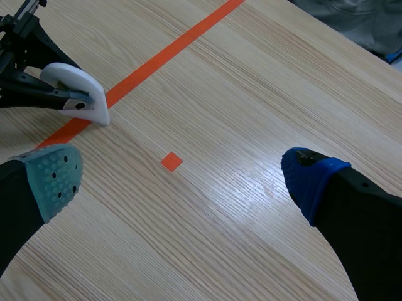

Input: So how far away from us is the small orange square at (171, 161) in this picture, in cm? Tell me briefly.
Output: 30.5 centimeters or so.
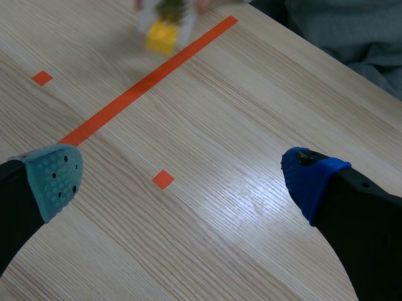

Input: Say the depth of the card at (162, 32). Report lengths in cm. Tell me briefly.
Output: Estimated at 30.2 centimeters.
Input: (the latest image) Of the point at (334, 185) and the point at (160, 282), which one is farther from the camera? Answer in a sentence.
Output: My answer is the point at (160, 282).
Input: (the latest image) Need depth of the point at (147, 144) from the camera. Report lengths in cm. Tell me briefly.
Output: 32.4 centimeters, roughly.
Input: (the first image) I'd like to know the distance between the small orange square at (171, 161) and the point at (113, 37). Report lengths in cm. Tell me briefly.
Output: Roughly 21.8 centimeters.
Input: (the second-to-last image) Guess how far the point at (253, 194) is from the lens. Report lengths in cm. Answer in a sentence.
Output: Its depth is about 30.6 centimeters.
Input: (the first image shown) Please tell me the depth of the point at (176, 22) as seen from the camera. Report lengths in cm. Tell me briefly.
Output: About 40.2 centimeters.
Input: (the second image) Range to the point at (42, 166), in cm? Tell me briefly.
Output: Approximately 8.5 centimeters.
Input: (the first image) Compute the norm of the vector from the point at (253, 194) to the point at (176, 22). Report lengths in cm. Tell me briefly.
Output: Just about 30.2 centimeters.
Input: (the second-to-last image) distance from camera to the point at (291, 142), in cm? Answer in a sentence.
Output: I'd estimate 34.6 centimeters.
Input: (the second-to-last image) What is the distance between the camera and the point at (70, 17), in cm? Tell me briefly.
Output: 37.0 centimeters or so.
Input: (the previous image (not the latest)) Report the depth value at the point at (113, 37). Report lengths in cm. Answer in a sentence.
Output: The camera is 36.8 centimeters from the point at (113, 37).
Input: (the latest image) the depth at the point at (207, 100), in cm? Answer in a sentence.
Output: I'd say 37.6 centimeters.
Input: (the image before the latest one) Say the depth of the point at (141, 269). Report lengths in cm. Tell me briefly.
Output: Roughly 25.3 centimeters.
